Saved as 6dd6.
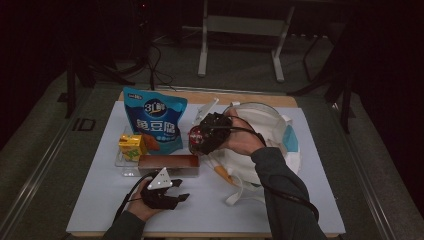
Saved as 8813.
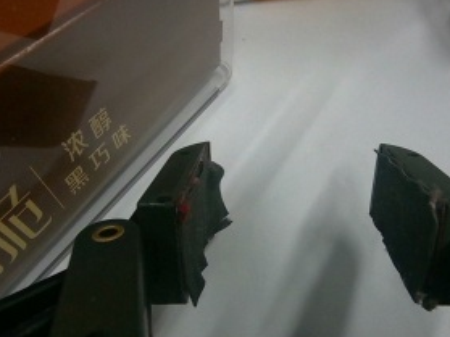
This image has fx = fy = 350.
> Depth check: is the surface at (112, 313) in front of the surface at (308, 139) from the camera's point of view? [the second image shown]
yes
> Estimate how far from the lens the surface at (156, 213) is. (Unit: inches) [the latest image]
about 2.6 inches
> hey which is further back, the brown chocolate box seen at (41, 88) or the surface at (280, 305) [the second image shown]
the surface at (280, 305)
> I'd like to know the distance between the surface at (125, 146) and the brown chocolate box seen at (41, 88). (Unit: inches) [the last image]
about 1.5 inches
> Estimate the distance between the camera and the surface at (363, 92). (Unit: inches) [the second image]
about 6.0 inches
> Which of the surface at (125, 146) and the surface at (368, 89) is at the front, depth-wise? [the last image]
the surface at (125, 146)
